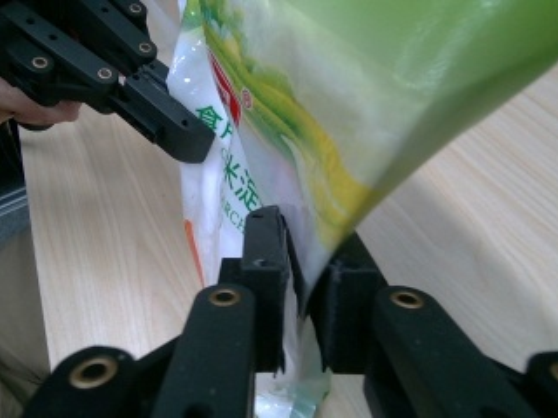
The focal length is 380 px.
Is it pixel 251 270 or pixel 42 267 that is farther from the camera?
pixel 42 267

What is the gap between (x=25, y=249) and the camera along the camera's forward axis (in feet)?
1.16

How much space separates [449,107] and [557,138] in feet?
0.88

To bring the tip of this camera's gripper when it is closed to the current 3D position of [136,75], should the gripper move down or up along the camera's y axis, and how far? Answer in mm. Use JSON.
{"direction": "up", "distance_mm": 65}

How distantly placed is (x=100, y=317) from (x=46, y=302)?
42 mm

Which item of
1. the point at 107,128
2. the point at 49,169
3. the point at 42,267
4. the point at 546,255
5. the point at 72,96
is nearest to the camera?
the point at 72,96

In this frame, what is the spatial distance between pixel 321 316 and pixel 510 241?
0.19 metres

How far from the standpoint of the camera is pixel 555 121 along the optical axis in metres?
0.28

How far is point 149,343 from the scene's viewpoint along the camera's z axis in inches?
8.35

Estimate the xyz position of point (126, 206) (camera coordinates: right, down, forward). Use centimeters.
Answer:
(-11.3, -0.2, 27.3)

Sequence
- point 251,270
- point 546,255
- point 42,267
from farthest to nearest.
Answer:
1. point 42,267
2. point 546,255
3. point 251,270

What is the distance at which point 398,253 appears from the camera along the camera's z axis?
0.753 feet

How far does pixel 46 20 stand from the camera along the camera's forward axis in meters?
0.15

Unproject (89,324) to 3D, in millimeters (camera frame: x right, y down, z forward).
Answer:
(-115, 70, 222)

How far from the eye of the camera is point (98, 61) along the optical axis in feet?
0.51

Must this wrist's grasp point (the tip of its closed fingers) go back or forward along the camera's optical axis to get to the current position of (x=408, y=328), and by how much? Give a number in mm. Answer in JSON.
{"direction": "back", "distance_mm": 50}

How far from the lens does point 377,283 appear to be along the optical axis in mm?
76

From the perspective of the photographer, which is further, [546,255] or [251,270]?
[546,255]

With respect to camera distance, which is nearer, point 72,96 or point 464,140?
point 72,96

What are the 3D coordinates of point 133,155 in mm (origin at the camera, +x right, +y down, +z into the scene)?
(-120, -44, 304)

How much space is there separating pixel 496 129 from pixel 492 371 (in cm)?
26.8

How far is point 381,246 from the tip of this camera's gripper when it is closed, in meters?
0.14

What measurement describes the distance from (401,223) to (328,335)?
17.6 cm

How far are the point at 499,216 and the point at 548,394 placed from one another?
0.684ft

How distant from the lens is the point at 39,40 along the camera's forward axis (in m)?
0.15

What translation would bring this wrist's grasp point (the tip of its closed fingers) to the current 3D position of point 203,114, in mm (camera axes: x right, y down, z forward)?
(-35, -48, 53)

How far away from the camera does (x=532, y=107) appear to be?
0.29 meters
